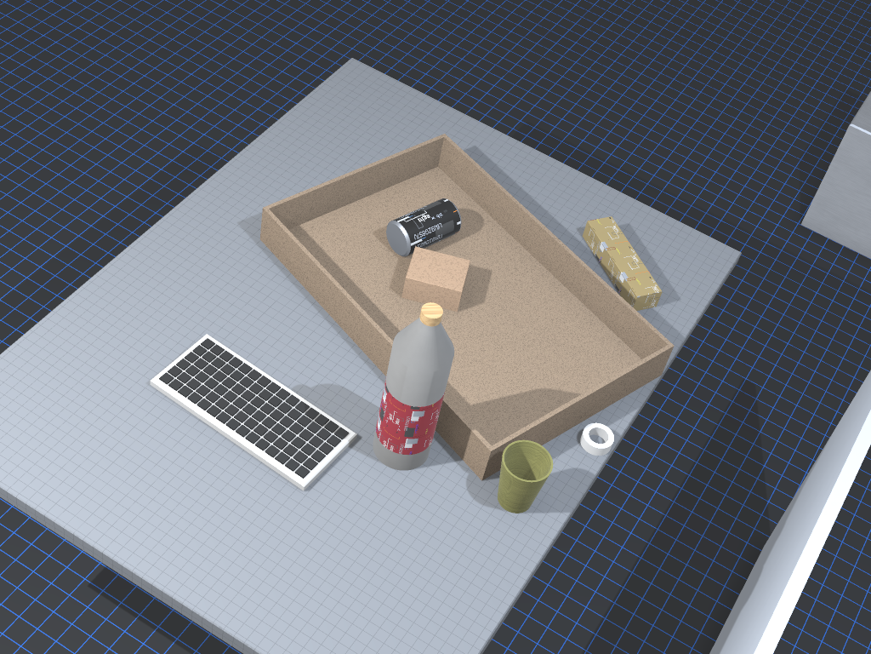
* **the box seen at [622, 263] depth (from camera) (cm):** 238
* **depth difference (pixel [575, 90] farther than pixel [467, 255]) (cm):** 158
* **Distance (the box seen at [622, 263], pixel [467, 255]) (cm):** 27
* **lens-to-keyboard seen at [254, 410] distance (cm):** 206
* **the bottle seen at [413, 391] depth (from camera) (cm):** 191
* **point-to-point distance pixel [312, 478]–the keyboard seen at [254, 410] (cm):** 15
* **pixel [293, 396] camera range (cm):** 209
